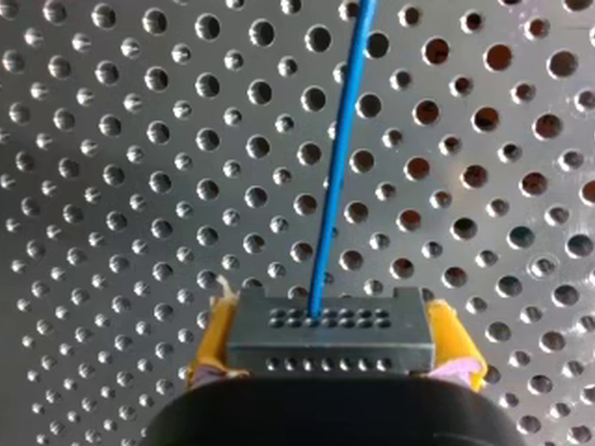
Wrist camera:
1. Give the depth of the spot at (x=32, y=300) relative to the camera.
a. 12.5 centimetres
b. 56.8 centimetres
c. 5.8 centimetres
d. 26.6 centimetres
d
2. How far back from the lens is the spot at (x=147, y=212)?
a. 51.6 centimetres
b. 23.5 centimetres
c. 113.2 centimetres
b
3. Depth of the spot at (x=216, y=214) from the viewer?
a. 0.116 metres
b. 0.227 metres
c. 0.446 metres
b
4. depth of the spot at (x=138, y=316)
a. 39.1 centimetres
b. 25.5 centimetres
b
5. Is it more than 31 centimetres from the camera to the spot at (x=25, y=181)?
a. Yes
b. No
b
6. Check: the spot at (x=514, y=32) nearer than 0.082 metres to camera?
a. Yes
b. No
b
